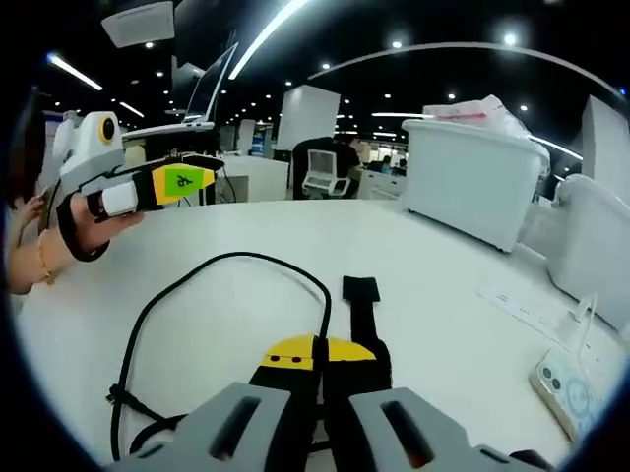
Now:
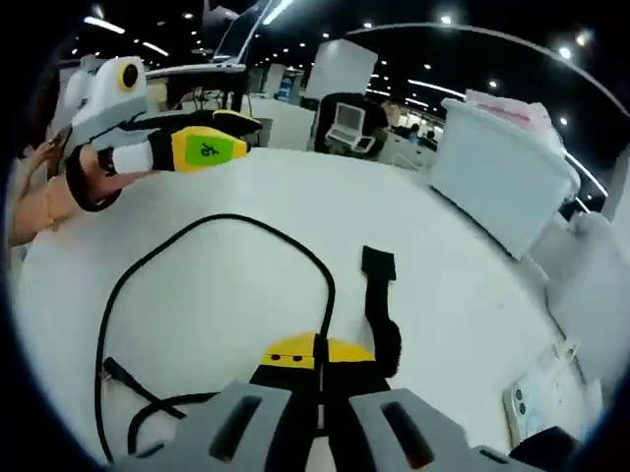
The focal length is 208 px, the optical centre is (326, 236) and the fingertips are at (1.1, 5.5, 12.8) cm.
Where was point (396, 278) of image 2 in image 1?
[380, 300]
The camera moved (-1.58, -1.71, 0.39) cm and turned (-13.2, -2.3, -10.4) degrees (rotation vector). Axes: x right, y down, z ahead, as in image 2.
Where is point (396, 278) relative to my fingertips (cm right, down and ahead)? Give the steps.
Match in image 1: (380, 300)
Lens distortion: small
With the camera's turn undone = (380, 300) rotated by (13.2, 2.3, 10.4) degrees = (378, 260)
Shift in x = 378 − 396 = -18 px
Pixels from centre = 378 − 326 = 52 px
Depth = (focal length × move right − pixels from centre × move ahead) ÷ shift = (208 × (-1.58) − 52 × 0.39) ÷ (-18) = (-328.64 − 20.28) ÷ (-18) = -348.92 ÷ (-18) = 19.4 cm
Right of the camera ≈ 6.9 cm
Down from the camera ≈ 4.1 cm
Offset = (right, down, depth) − fingertips = (6.9, 4.1, 19.4) − (1.1, 5.5, 12.8) = (5.8, -1.4, 6.6) cm
Between the fingers? no
